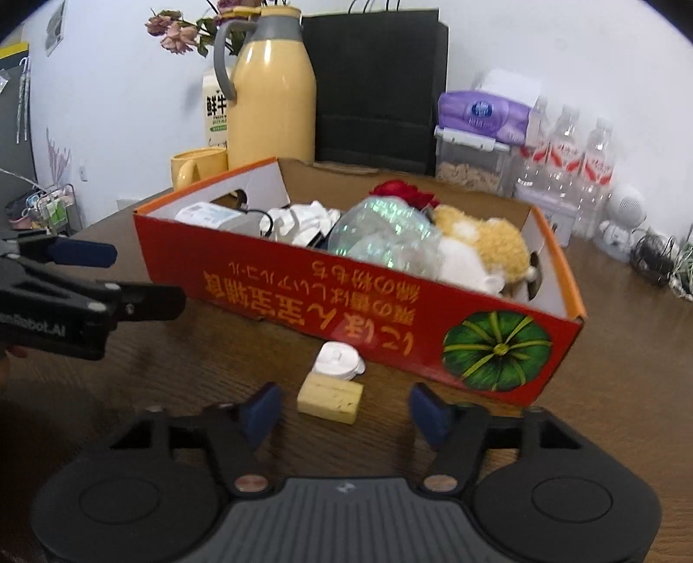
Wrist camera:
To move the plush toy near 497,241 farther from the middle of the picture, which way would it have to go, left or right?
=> right
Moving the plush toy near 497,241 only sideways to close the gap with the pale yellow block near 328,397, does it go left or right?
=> left
